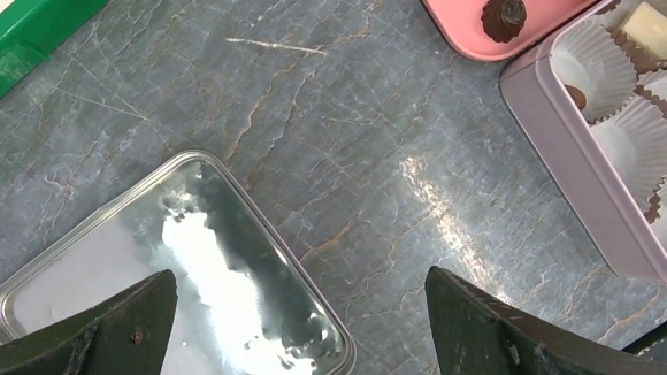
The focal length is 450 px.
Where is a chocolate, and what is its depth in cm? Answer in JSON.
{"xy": [504, 13], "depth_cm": 29.0}
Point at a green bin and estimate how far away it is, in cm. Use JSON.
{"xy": [21, 37], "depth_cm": 24.2}
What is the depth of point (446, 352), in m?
0.128
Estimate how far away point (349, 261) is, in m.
0.310
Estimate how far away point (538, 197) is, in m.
0.315
